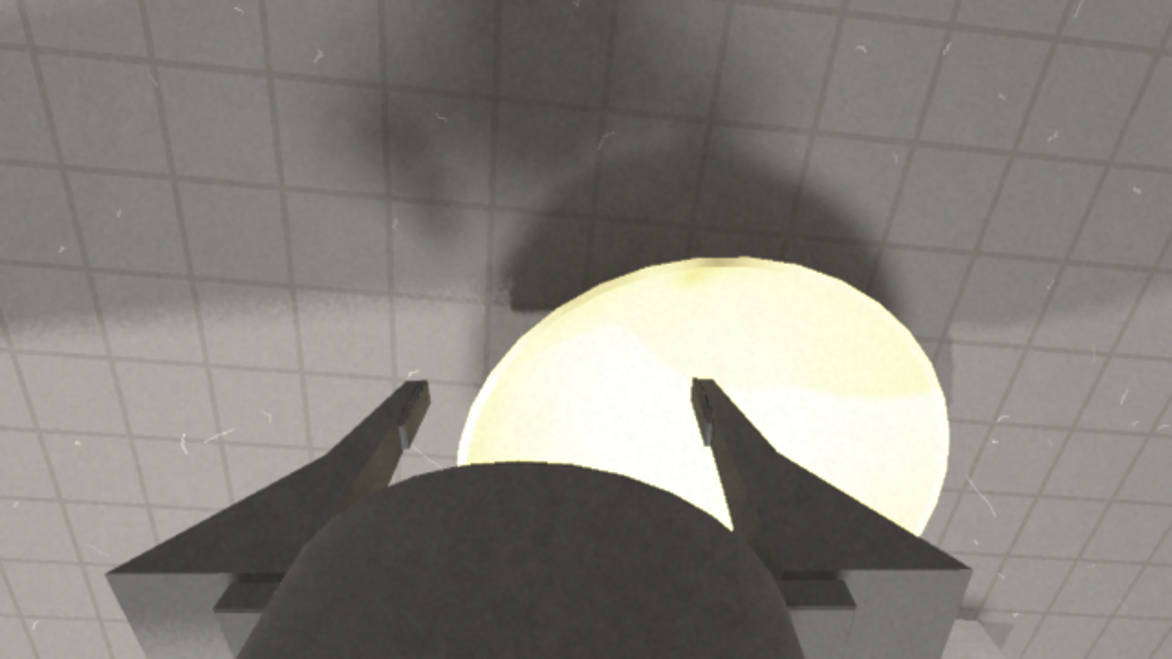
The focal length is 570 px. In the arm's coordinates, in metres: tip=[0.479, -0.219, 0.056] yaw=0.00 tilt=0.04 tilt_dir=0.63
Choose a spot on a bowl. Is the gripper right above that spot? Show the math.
Bowl: pixel (762, 352)
Where the gripper would land: (561, 340)
Gap right in the picture ≈ 0.081 m
Gap up in the picture ≈ -0.016 m
Picture right, in the arm's axes = (cos(yaw), sin(yaw)) = (cos(0.00), sin(0.00)) = (1.000, 0.000)
Picture up, in the arm's axes = (-sin(yaw), cos(yaw)) = (0.000, 1.000)
Move = gap right · picture right + gap up · picture up = 0.081 · (1.000, 0.000) + (-0.016) · (0.000, 1.000) = (0.081, -0.016) m
New position = tip + move = (0.479, -0.219) + (0.081, -0.016) = (0.560, -0.235) m
Distance to move = √(0.081² + (-0.016)²) = 0.083 m
Lined up (within 0.02 m)? 0.083 ≥ 0.02, so no
